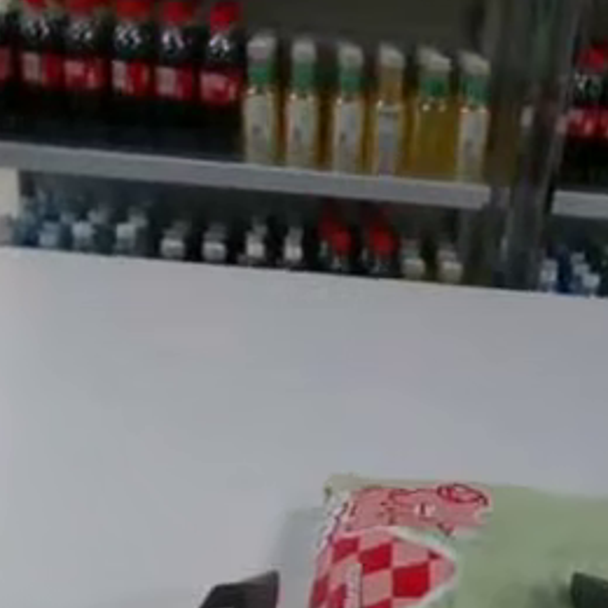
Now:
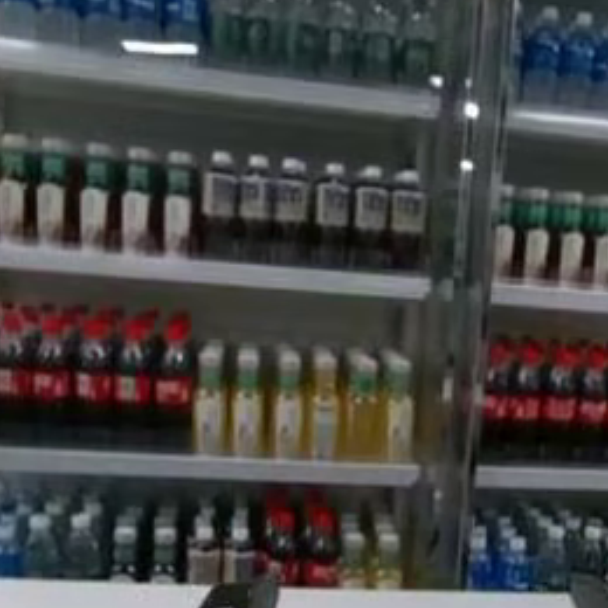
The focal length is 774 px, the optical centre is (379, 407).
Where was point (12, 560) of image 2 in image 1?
hidden
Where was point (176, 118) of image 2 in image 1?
out of view
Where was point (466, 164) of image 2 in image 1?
out of view
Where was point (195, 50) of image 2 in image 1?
out of view
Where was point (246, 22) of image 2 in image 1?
out of view
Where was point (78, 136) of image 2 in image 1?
out of view
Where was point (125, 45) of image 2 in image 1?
out of view
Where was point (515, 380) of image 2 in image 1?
out of view
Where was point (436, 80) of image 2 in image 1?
out of view
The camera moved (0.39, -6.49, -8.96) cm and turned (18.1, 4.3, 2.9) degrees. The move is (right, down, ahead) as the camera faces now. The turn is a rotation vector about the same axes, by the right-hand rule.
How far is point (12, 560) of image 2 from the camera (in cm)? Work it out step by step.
Match in image 1: hidden, so can't triangulate
Depth ≈ 141.0 cm
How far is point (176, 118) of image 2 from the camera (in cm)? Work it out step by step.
Match in image 1: out of view, so can't triangulate
Depth ≈ 161.5 cm
